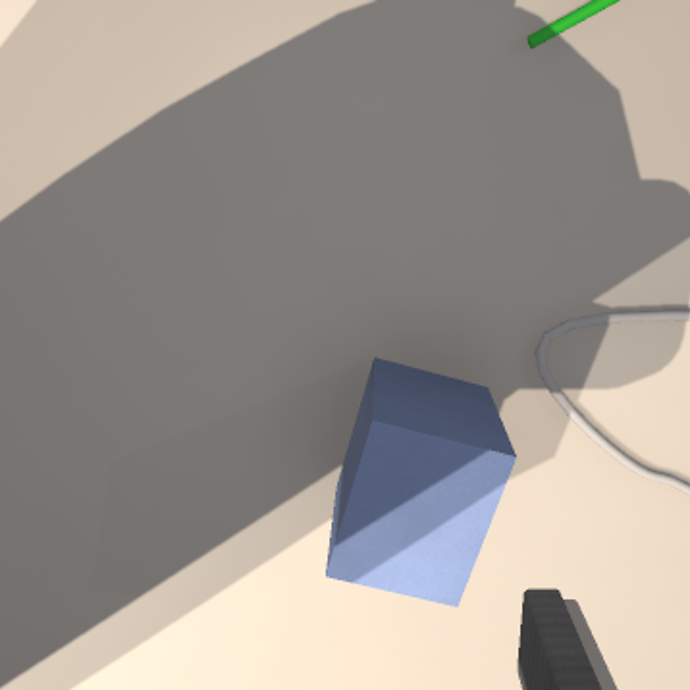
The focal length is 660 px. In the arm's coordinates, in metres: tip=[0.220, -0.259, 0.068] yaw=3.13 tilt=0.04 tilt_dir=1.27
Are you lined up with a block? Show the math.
Block: pixel (419, 484)
Where the gripper would land: (315, 374)
Offset right in the picture: about 0.034 m
Offset up in the picture: about -0.014 m
Picture right, in the arm's axes = (cos(yaw), sin(yaw)) = (cos(3.13), sin(3.13)) = (-1.000, 0.012)
Picture up, in the arm's axes = (-sin(yaw), cos(yaw)) = (-0.012, -1.000)
Move = offset right * picture right + offset up * picture up = 0.034 * (-1.000, 0.012) + (-0.014) * (-0.012, -1.000) = (-0.034, 0.014) m
New position = tip + move = (0.220, -0.259) + (-0.034, 0.014) = (0.186, -0.245) m
Distance to move = sqrt((-0.034)^2 + 0.014^2) = 0.037 m
Lined up (within 0.02 m)? 0.037 >= 0.02, so no
